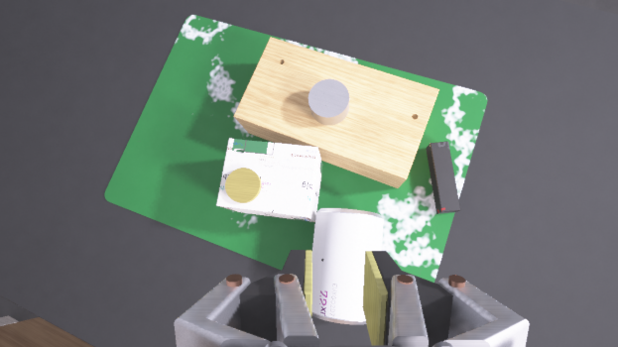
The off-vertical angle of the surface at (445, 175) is 90 deg.
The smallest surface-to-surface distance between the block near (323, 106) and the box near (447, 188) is 0.6 inches.
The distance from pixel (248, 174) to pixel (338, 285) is 5.6 inches.
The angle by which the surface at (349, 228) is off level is 2 deg.
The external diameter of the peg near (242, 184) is 1.5 inches.
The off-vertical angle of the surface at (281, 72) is 90 deg.
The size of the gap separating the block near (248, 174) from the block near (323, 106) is 0.2 inches.
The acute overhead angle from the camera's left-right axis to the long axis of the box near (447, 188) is 85 deg.
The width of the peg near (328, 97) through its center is 1.7 inches.
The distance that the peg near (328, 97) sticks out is 0.9 inches.
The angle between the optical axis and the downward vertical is 14 deg.
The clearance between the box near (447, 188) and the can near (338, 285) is 2.7 inches.
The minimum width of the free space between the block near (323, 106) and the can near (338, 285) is 1.7 inches.
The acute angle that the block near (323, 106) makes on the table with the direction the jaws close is 22 deg.
